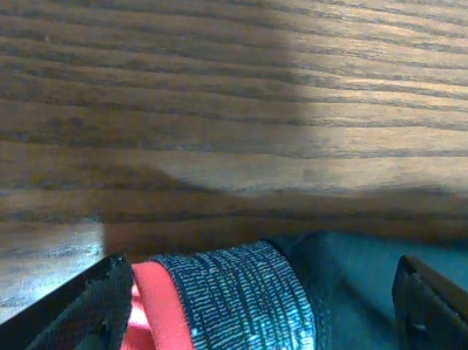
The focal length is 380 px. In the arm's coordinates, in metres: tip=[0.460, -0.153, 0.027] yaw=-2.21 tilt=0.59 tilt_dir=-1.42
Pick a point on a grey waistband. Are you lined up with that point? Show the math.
Grey waistband: pixel (248, 310)
Where the gripper would land: (228, 253)
Offset right in the image ≈ 0.001 m
Offset up in the image ≈ -0.012 m
Image right, in the arm's axes = (cos(yaw), sin(yaw)) = (cos(-2.21), sin(-2.21)) = (-0.597, -0.803)
Image up, in the arm's axes = (-sin(yaw), cos(yaw)) = (0.803, -0.597)
Move = offset right × image right + offset up × image up = 0.001 × (-0.597, -0.803) + (-0.012) × (0.803, -0.597) = (-0.010, 0.006) m
Target = tip + move = (0.460, -0.153) + (-0.010, 0.006) = (0.450, -0.147) m
Distance to move = √((-0.010)² + 0.006²) = 0.012 m
Lined up (within 0.02 m)? 0.012 < 0.02, so yes
